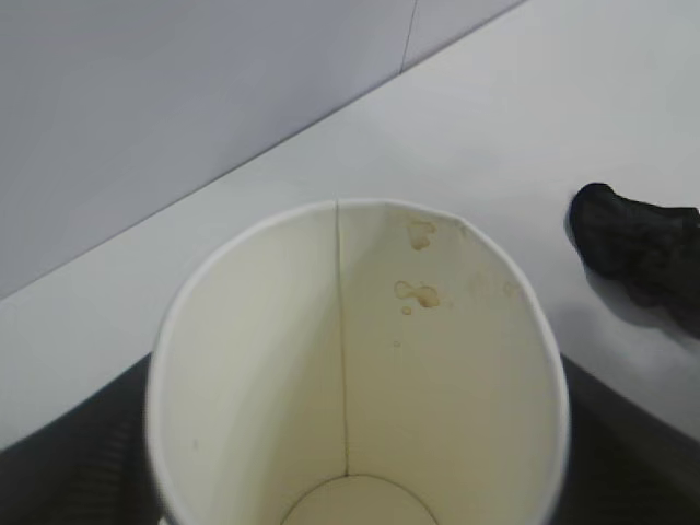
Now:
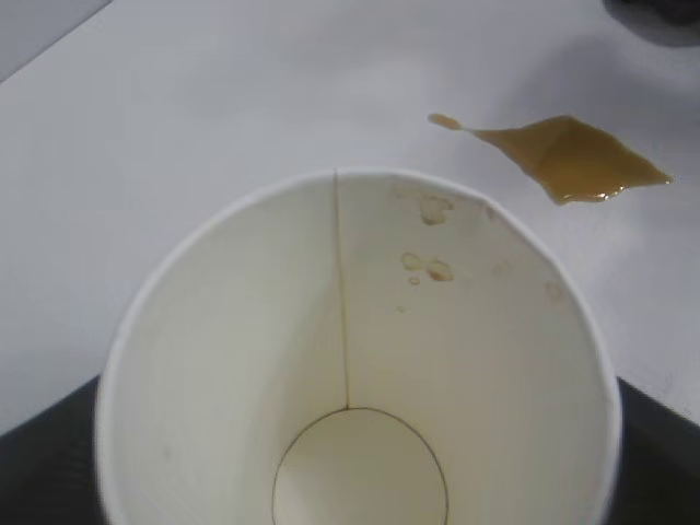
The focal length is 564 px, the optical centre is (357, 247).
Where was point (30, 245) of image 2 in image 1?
hidden
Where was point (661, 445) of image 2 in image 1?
on the gripper
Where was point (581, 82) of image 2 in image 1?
[560, 345]
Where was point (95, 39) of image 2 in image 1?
[176, 229]
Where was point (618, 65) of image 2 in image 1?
[591, 335]
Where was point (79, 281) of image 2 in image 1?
hidden
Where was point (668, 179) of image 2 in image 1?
hidden
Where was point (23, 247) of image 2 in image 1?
hidden
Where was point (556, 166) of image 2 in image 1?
hidden
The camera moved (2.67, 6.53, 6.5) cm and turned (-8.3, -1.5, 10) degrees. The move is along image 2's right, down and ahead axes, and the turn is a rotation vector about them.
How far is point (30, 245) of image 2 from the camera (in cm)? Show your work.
Match in image 1: hidden, so can't triangulate
Depth: about 25.1 cm
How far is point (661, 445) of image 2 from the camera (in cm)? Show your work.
Match in image 1: it moves with the camera, so can't triangulate
Depth: about 7.9 cm
